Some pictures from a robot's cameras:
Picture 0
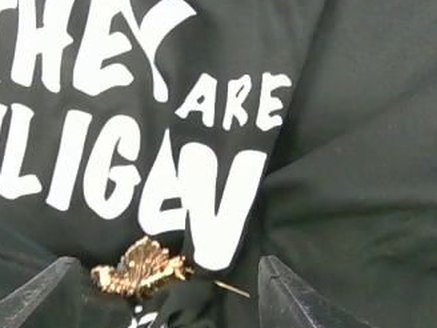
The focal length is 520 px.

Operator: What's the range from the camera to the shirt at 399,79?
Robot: 18.8 cm.
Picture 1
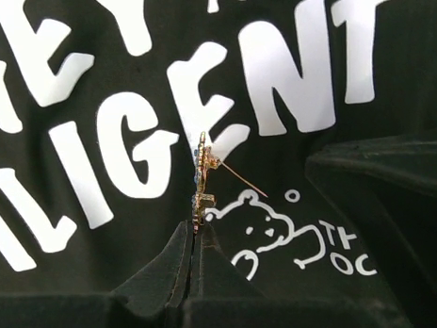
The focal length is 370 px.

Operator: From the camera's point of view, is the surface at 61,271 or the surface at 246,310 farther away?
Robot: The surface at 61,271.
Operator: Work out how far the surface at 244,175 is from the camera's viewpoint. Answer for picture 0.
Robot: 19.7 cm.
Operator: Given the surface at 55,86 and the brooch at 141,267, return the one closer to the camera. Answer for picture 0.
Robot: The brooch at 141,267.
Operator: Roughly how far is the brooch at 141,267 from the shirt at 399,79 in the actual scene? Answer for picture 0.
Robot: 11.7 cm.
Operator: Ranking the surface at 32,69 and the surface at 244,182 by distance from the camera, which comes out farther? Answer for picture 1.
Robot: The surface at 244,182.
